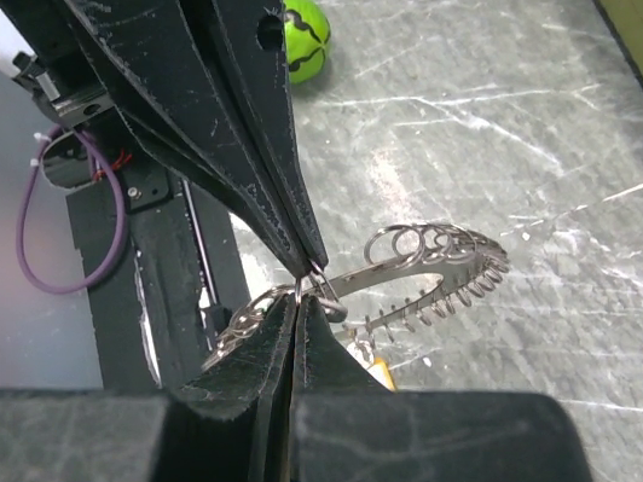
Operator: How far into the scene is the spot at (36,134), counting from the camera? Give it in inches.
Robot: 21.1in.
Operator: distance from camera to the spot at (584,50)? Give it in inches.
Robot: 18.6in.
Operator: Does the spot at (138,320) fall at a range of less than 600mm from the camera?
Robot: Yep.
